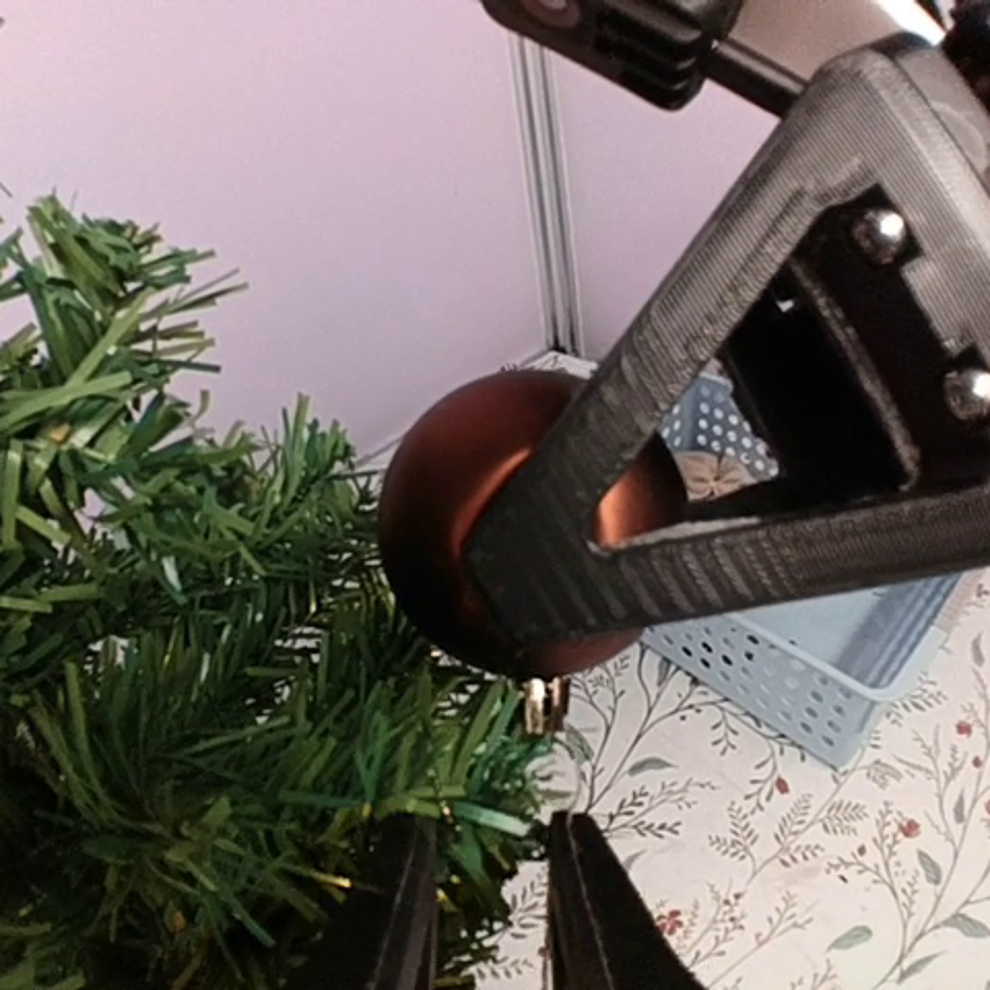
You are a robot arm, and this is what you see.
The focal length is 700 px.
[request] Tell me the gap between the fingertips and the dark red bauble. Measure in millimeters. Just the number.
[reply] 58
